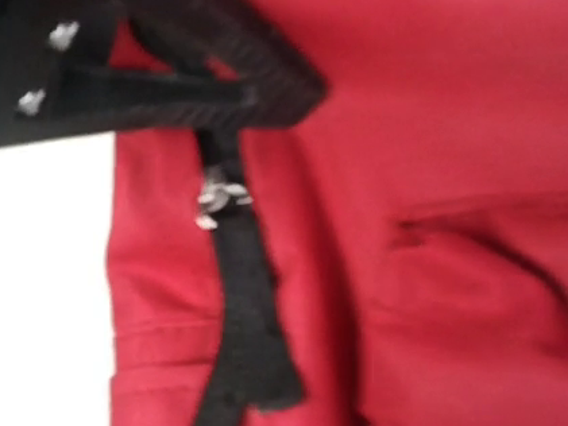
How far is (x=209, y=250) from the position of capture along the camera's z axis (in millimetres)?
165

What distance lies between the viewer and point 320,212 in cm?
16.3

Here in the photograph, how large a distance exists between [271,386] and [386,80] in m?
0.072

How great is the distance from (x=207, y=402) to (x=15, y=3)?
0.321 feet

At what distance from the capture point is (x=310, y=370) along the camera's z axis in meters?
0.150

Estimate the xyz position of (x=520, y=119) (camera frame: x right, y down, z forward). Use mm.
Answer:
(50, -20, 141)

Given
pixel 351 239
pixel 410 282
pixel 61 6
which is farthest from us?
pixel 351 239

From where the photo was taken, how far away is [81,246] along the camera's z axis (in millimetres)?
220

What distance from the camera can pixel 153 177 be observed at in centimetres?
16.5

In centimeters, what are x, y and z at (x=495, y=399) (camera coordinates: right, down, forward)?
(3.8, 3.4, 12.0)

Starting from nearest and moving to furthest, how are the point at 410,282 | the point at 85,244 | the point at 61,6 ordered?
1. the point at 61,6
2. the point at 410,282
3. the point at 85,244

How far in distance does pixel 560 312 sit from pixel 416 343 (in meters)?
0.028

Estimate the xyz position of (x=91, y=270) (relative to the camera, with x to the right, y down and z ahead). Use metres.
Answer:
(-0.063, 0.019, 0.218)

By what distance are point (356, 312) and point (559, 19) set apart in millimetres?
79

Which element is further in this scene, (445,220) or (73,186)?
(73,186)

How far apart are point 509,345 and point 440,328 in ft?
0.046

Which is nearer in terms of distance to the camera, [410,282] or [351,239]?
[410,282]

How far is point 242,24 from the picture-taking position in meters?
0.128

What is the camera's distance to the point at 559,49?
0.423ft

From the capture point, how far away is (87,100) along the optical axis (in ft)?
0.456

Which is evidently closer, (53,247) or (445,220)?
(445,220)

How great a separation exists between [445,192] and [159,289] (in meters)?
0.076

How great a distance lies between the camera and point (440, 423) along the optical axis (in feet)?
0.412
